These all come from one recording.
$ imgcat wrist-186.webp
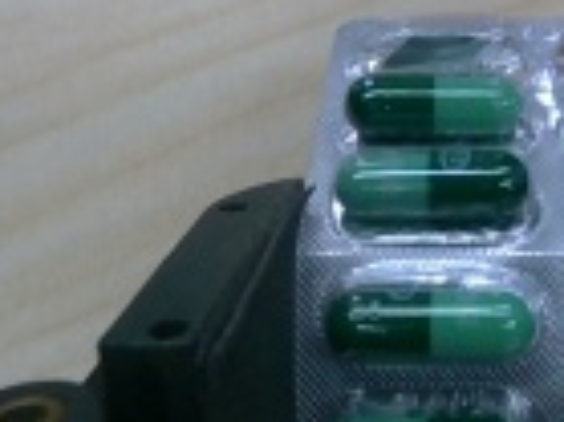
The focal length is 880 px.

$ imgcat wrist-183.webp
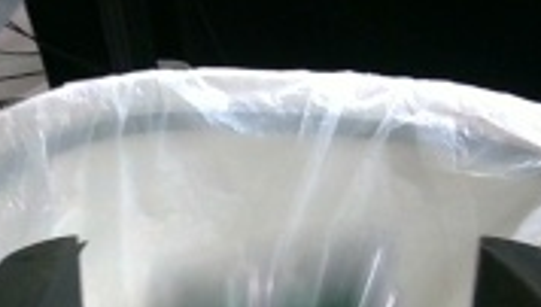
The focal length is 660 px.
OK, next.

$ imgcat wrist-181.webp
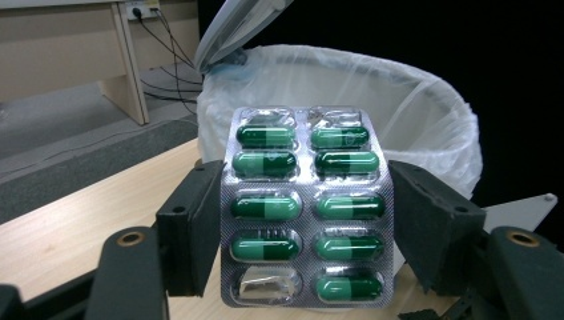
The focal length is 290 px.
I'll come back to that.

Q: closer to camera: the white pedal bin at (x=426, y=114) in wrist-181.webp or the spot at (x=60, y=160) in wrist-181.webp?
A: Weighing the white pedal bin at (x=426, y=114) in wrist-181.webp against the spot at (x=60, y=160) in wrist-181.webp for camera distance, the nearer is the white pedal bin at (x=426, y=114) in wrist-181.webp.
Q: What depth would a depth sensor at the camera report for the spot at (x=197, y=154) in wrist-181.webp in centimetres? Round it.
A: From the lens, the spot at (x=197, y=154) in wrist-181.webp is about 54 cm away.
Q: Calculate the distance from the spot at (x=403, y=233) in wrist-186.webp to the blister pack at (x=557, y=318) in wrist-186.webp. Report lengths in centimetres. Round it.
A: The spot at (x=403, y=233) in wrist-186.webp and the blister pack at (x=557, y=318) in wrist-186.webp are 2 cm apart.
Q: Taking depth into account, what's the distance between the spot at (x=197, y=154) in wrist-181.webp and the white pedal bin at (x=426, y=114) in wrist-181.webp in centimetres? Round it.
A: The distance separating the spot at (x=197, y=154) in wrist-181.webp and the white pedal bin at (x=426, y=114) in wrist-181.webp is roughly 40 cm.
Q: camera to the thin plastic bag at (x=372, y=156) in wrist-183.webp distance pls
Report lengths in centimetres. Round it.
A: The thin plastic bag at (x=372, y=156) in wrist-183.webp is at a depth of 21 cm.
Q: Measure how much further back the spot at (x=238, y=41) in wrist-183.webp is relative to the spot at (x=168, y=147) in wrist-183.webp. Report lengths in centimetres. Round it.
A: The depth of the spot at (x=238, y=41) in wrist-183.webp exceeds that of the spot at (x=168, y=147) in wrist-183.webp by 123 cm.
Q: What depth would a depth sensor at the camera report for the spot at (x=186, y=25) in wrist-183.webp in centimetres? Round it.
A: From where the picture was taken, the spot at (x=186, y=25) in wrist-183.webp is about 148 cm away.
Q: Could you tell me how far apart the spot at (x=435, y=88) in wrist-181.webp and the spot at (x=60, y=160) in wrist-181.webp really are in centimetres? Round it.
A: A string stretched from the spot at (x=435, y=88) in wrist-181.webp to the spot at (x=60, y=160) in wrist-181.webp would measure 167 cm.
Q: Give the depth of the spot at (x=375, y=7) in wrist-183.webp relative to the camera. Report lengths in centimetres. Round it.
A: Seen from the camera, the spot at (x=375, y=7) in wrist-183.webp lies at a depth of 122 cm.
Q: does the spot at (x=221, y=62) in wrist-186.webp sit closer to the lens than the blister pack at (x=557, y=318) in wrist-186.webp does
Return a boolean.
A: false
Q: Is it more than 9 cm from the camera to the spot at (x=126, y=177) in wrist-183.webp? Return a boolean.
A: true
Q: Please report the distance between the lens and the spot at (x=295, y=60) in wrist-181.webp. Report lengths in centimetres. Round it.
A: Looking through the camera, the spot at (x=295, y=60) in wrist-181.webp is about 32 cm away.
